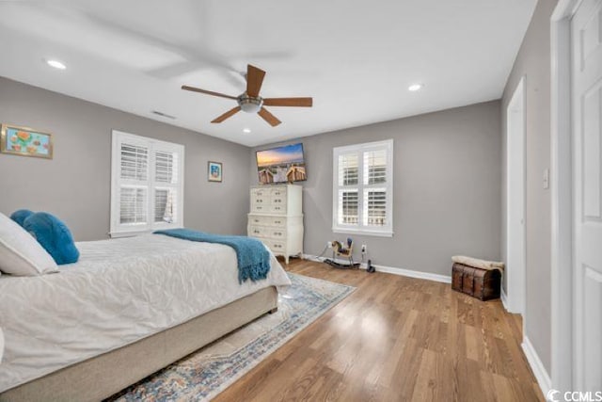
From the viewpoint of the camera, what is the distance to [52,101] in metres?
2.93

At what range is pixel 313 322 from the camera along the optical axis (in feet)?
7.34

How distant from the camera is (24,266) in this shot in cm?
116

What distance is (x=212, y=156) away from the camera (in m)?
4.77

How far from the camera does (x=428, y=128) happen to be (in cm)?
354

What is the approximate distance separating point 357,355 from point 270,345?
0.67 metres

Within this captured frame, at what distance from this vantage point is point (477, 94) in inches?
116

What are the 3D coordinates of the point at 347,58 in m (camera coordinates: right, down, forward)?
(0.45, -1.36, 2.26)

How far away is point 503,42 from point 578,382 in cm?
242

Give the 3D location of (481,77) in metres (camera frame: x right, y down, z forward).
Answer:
(1.96, -1.34, 2.56)

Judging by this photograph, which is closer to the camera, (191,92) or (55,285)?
(55,285)

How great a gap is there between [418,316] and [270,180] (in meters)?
3.73

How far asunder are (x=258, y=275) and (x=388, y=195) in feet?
8.55

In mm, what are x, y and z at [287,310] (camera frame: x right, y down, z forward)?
(-143, 1143, 2469)

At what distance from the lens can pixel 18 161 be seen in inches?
107

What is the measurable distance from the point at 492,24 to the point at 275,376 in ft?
9.88

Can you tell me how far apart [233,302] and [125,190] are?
2829 mm

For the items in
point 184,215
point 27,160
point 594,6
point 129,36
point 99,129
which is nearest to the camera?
point 594,6

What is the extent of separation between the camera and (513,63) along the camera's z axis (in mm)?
2287

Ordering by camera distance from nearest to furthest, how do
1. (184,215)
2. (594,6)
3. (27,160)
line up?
(594,6), (27,160), (184,215)

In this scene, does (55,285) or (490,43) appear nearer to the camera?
(55,285)

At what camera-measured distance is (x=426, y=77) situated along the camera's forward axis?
102 inches

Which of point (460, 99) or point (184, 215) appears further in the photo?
point (184, 215)
